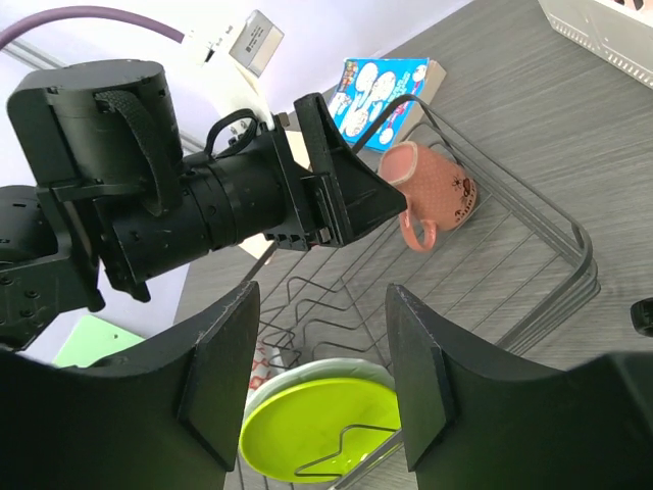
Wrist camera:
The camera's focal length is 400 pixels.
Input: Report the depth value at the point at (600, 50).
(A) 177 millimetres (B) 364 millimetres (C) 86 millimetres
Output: B
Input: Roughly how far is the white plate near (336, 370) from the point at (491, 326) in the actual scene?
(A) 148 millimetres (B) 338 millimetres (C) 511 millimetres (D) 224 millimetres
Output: A
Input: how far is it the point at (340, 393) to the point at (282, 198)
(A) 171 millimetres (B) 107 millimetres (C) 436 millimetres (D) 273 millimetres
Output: A
